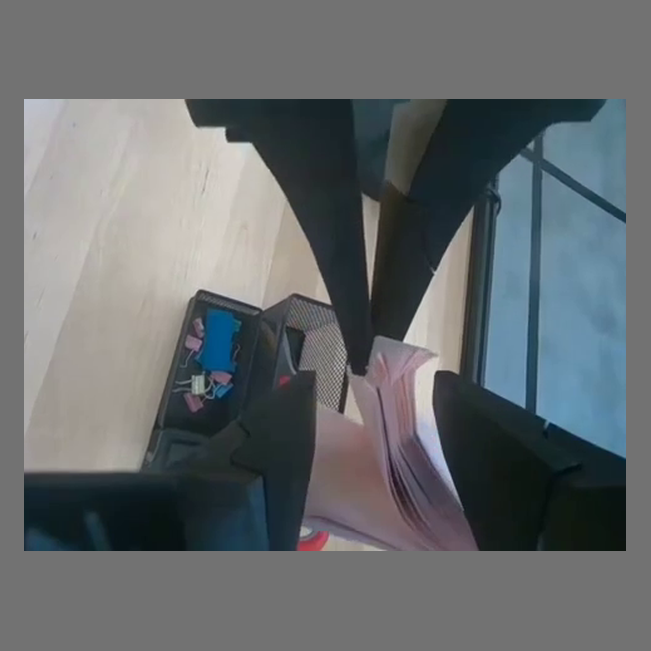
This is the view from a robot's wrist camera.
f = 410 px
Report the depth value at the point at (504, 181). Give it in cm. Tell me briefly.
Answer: Roughly 177.5 centimeters from the viewpoint.
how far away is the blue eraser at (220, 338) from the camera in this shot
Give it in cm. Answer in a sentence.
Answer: The camera is 32.4 centimeters from the blue eraser at (220, 338).
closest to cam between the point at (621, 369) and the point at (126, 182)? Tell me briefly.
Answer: Going with the point at (126, 182).
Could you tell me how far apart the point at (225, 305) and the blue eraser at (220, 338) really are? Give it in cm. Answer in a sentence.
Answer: My estimate is 2.7 centimeters.
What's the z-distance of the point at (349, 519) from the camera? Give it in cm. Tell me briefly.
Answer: 13.1 centimeters.
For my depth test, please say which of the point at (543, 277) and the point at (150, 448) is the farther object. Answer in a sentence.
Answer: The more distant is the point at (543, 277).
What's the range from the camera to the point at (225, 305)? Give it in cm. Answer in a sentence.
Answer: The camera is 33.1 centimeters from the point at (225, 305).
